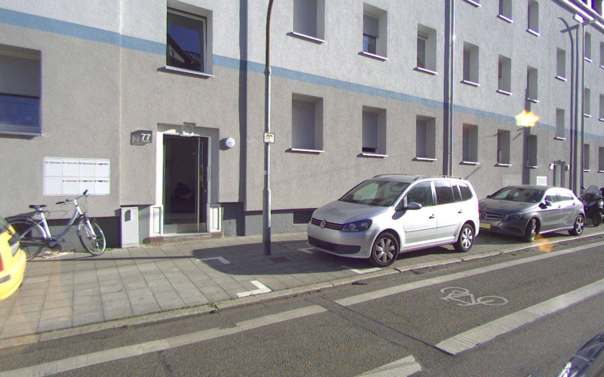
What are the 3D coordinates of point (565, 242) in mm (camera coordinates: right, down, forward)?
(7079, 1397, 9498)

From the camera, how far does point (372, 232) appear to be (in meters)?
6.19

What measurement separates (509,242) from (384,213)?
182 inches

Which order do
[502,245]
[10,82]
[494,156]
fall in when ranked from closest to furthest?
[10,82] < [502,245] < [494,156]

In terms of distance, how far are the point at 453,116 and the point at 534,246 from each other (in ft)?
19.2

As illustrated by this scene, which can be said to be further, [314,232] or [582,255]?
[582,255]

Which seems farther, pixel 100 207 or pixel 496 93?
pixel 496 93

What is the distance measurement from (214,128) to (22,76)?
12.2 ft

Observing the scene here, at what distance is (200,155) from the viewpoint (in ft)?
27.1

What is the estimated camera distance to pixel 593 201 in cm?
1294

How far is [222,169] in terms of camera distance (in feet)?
27.7

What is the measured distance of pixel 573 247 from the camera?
873 cm

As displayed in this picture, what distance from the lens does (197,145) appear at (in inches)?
334

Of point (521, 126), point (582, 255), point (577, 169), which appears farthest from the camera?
point (577, 169)

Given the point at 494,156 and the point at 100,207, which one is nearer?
the point at 100,207

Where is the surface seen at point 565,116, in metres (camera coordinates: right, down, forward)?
(14.04, -3.70, 18.69)

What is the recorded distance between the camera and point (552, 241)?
9370 millimetres

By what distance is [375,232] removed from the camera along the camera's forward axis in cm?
621

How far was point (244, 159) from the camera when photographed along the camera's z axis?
874cm

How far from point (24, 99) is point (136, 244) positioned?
3.41 m

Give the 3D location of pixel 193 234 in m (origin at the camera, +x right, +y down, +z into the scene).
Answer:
(-2.51, 1.02, 8.15)

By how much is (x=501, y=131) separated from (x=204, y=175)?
13.6m

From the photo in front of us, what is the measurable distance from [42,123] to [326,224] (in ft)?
18.2
